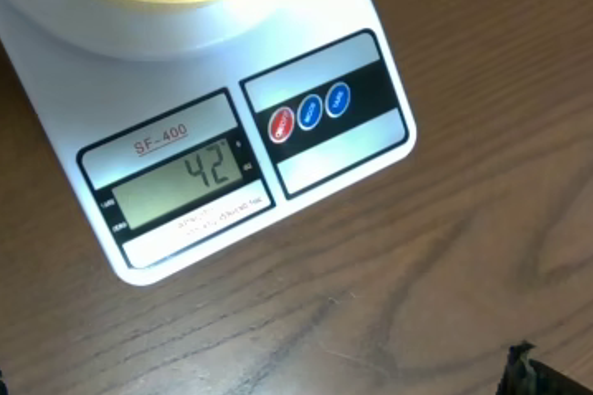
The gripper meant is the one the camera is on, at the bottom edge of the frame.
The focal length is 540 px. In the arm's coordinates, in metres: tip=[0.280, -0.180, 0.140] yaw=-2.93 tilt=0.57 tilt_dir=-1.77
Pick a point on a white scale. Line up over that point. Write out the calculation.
White scale: pixel (207, 141)
Spot straight below the gripper: (168, 295)
Gap right in the picture ≈ 0.013 m
Gap up in the picture ≈ 0.066 m
Picture right, in the arm's axes = (cos(yaw), sin(yaw)) = (cos(-2.93), sin(-2.93)) = (-0.978, -0.210)
Picture up, in the arm's axes = (-sin(yaw), cos(yaw)) = (0.210, -0.978)
Move = gap right × picture right + gap up × picture up = 0.013 × (-0.978, -0.210) + 0.066 × (0.210, -0.978) = (0.001, -0.067) m
New position = tip + move = (0.280, -0.180) + (0.001, -0.067) = (0.281, -0.247) m
Length of the move = √(0.001² + (-0.067)²) = 0.067 m
Lined up already (within 0.02 m)? 0.067 ≥ 0.02, so no
